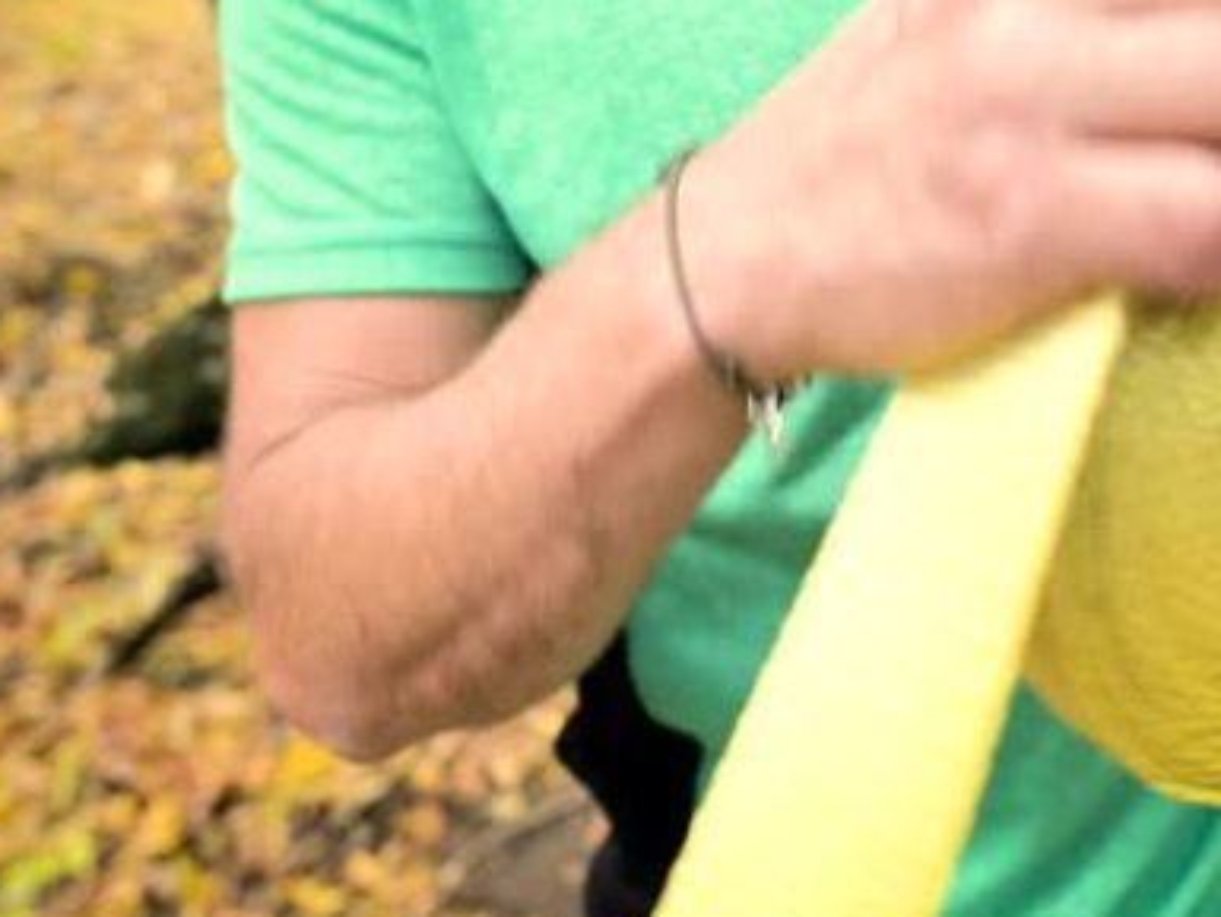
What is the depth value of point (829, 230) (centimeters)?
37.8 cm.
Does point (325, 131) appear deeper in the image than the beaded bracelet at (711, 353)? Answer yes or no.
Yes.
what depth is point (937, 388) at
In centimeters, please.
36.8 cm.
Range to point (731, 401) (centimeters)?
41.5 cm.
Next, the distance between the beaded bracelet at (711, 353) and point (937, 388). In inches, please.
2.3 in.
